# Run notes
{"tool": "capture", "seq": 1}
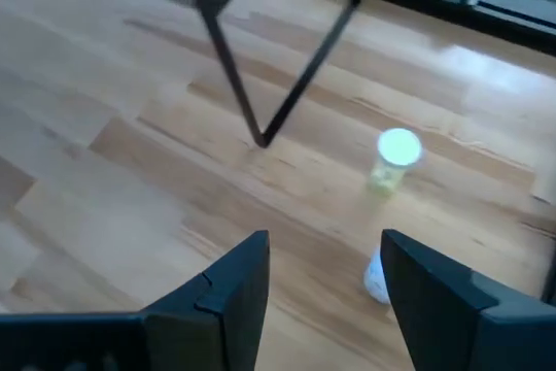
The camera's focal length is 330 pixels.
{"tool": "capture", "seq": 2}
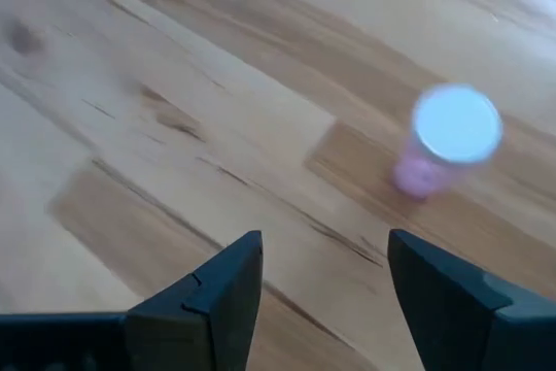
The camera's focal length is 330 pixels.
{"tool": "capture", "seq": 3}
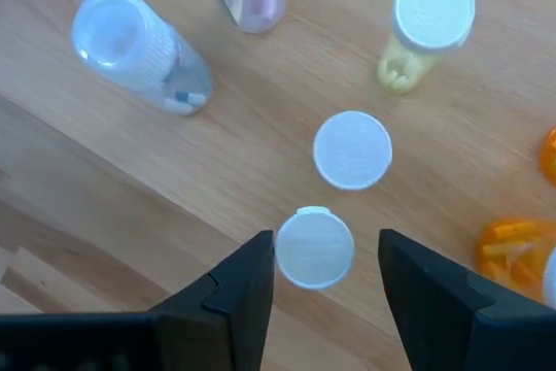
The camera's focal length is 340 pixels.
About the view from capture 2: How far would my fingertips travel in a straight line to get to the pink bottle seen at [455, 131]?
5.3 cm

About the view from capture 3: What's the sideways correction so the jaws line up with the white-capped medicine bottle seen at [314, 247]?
left by 0.7 cm

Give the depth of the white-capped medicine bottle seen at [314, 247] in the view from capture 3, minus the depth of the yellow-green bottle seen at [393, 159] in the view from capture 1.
-12.9 cm

